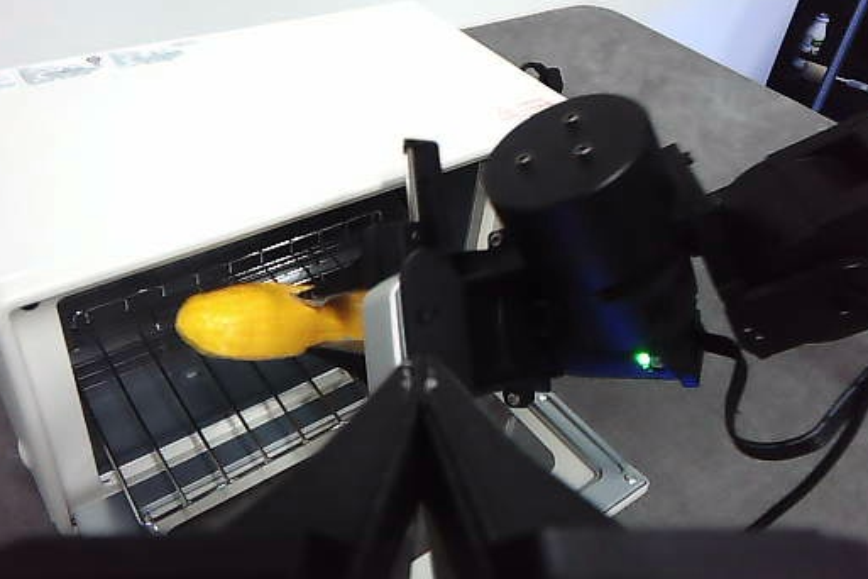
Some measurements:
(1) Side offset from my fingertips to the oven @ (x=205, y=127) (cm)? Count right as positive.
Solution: -11.9
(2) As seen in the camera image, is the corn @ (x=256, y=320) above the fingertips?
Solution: yes
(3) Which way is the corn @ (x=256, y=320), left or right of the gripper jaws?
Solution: left
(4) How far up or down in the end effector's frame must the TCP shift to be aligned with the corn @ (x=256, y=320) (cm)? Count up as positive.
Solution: -10.2
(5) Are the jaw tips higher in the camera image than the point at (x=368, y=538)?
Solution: yes
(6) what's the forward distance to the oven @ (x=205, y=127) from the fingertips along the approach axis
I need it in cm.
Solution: 31.2
